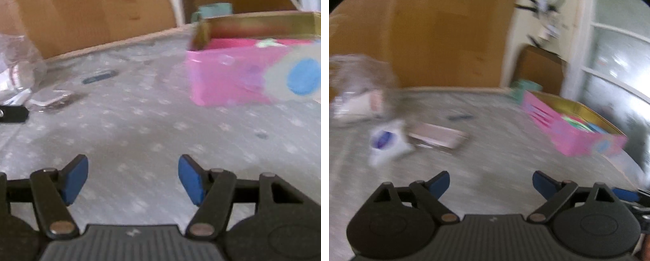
Operator: distance between the teal mug near x=214, y=11 and the grey flowered tablecloth near x=154, y=128? Reply in plain English.
Robot: From the teal mug near x=214, y=11 to the grey flowered tablecloth near x=154, y=128 it is 40.0 cm.
Operator: between the grey flowered tablecloth near x=154, y=128 and the crumpled plastic bag near x=7, y=65 which is further from camera
Reply in plain English.
Robot: Depth comparison of the grey flowered tablecloth near x=154, y=128 and the crumpled plastic bag near x=7, y=65: the farther is the crumpled plastic bag.
Operator: Need the closer of point x=230, y=65 and the teal mug near x=214, y=11 to the camera. Reply in plain English.
Robot: Between point x=230, y=65 and the teal mug near x=214, y=11, the lens is nearest to point x=230, y=65.
Operator: Where along the depth axis is point x=55, y=146, counting from the camera? Reply in plain English.
Robot: From the look of it, point x=55, y=146 is 28.3 cm from the camera.
Operator: Relative to the camera, is point x=27, y=166 farther off than point x=297, y=140? (Y/N)
Robot: Y
Operator: Of the two, point x=303, y=18 and point x=266, y=76, which is closest to the camera? Reply in plain English.
Robot: When point x=303, y=18 and point x=266, y=76 are compared by distance to the camera, the closer is point x=266, y=76.
Operator: How far apart, point to point, are point x=27, y=166 and the crumpled plastic bag near x=7, y=65? Reply in plain English.
Robot: As the crow flies, point x=27, y=166 to the crumpled plastic bag near x=7, y=65 is 42.4 cm.
Operator: I'm wondering how far point x=303, y=18 is from point x=230, y=65. Reply in plain English.
Robot: The 3D distance between point x=230, y=65 and point x=303, y=18 comes to 36.6 cm.
